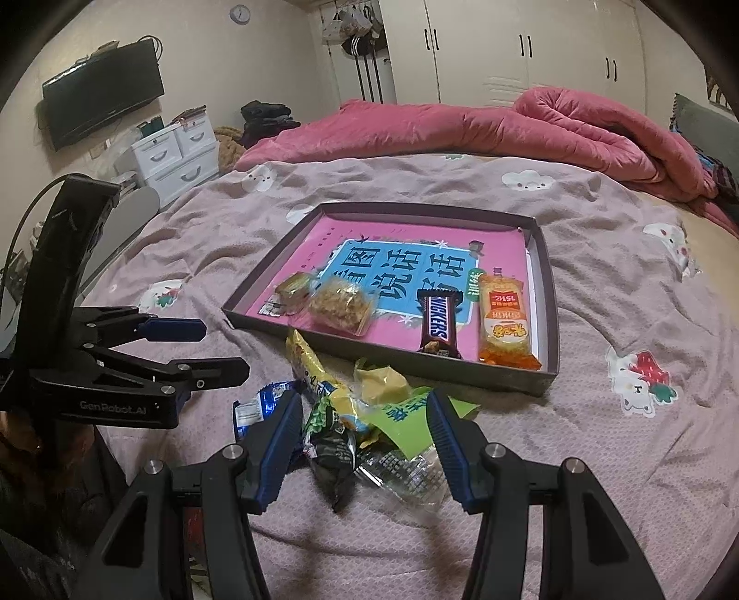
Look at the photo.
Please compare the tray seen at (x=545, y=383) and the spot at (x=477, y=447) and say which is nearer to the camera.
Answer: The spot at (x=477, y=447).
How far is the spot at (x=446, y=166) away from the tray seen at (x=545, y=383)? Answer in m.
Answer: They're about 0.450m apart.
Give me the direct distance from the spot at (x=477, y=447) to the spot at (x=485, y=218). Answer in m.
Answer: roughly 0.313m
